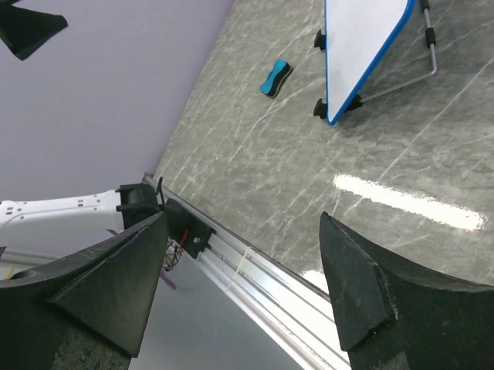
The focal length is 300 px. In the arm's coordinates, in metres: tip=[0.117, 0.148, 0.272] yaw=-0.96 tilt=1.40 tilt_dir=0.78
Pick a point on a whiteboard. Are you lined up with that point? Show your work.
Whiteboard: pixel (363, 27)
Spot straight below the gripper: (424, 279)
Offset right in the image ~ 0.026 m (as if seen from straight overhead; perspective puts the point's pixel left of the landing spot)
Offset up in the image ~ 0.282 m
Image right, in the arm's axes = (cos(yaw), sin(yaw)) = (cos(-0.96), sin(-0.96)) = (0.574, -0.819)
Image up, in the arm's axes = (-sin(yaw), cos(yaw)) = (0.819, 0.574)
Move = offset right * image right + offset up * image up = 0.026 * (0.574, -0.819) + 0.282 * (0.819, 0.574) = (0.246, 0.141) m
New position = tip + move = (0.117, 0.148) + (0.246, 0.141) = (0.363, 0.289) m
Distance to move = sqrt(0.246**2 + 0.141**2) = 0.284 m
Lined up (within 0.02 m)? 0.284 >= 0.02, so no
